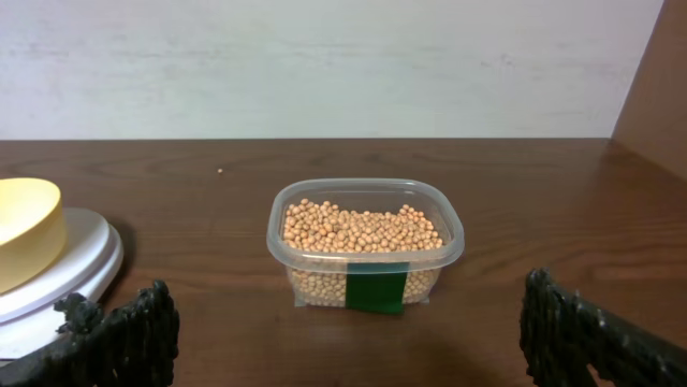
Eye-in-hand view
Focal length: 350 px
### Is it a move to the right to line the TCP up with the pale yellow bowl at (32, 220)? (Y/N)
N

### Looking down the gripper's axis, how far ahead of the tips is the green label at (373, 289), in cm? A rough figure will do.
Estimated 15 cm.

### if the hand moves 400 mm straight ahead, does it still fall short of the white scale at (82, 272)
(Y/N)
N

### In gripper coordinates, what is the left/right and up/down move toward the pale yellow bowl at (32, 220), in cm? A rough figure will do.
You'd move 24 cm to the left and 6 cm down.

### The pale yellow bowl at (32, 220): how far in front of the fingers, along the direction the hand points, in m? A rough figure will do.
About 0.16 m, forward only.

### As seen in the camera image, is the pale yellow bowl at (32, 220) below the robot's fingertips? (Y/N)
N.

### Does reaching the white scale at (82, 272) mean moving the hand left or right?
left

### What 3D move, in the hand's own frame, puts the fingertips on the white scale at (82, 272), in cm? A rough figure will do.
The fingertips will meet the white scale at (82, 272) after a gripper-frame move of 21 cm to the left, 11 cm down and 16 cm forward.

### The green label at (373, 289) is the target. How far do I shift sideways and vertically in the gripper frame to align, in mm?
The in-plane displacement from the gripper axis to the green label at (373, 289) amounts to 25 mm to the right and 114 mm down.

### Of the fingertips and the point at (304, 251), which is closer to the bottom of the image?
The fingertips are nearer the bottom of the image than the point at (304, 251).

